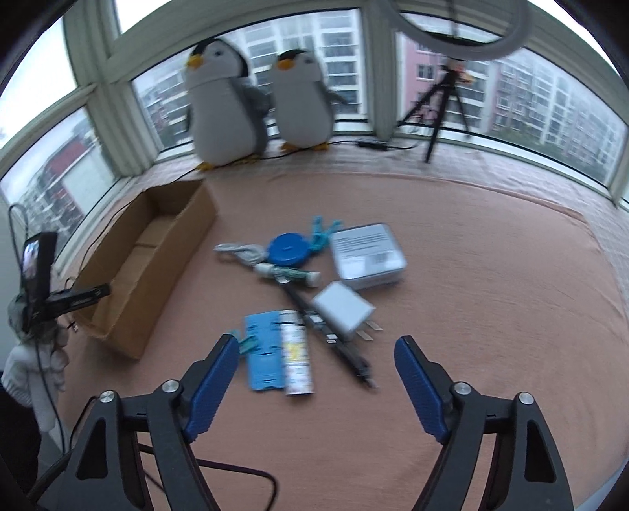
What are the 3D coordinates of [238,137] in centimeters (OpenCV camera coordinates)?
(-15.4, -27.0, 41.4)

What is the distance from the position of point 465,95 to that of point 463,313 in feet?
1.65

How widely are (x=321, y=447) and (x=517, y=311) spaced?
9.73 inches

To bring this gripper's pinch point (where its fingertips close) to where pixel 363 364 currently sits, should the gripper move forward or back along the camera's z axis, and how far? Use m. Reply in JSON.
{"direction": "forward", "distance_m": 0.065}

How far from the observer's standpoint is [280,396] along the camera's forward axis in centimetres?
19.3

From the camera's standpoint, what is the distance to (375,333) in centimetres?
21.8

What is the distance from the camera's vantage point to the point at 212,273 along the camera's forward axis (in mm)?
286

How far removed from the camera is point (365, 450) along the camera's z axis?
0.16 m

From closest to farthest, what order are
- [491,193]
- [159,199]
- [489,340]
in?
[489,340], [491,193], [159,199]

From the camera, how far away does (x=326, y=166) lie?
40.3 cm

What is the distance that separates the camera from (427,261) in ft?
0.84

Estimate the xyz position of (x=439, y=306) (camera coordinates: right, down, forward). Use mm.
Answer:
(126, 34, 223)

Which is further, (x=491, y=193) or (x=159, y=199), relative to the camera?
(x=159, y=199)

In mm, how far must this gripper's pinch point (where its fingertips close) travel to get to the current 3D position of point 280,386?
95

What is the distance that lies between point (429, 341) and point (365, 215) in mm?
182

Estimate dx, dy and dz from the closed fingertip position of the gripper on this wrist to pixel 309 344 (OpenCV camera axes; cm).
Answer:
(-0.7, 3.0, 9.0)

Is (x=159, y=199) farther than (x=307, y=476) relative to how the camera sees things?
Yes

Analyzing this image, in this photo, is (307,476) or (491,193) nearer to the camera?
(307,476)

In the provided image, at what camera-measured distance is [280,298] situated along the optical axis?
0.25 m

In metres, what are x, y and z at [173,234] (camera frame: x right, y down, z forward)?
(-0.174, -0.047, 0.257)

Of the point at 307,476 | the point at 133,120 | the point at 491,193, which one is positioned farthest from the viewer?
the point at 133,120

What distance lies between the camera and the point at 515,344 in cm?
18.1

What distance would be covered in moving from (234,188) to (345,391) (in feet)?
1.22

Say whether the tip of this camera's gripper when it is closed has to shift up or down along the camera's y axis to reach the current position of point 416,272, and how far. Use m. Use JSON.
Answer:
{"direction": "up", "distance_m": 0.037}

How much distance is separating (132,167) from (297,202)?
24.68 inches

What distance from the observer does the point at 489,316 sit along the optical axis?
8.08 inches

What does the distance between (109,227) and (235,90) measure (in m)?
0.43
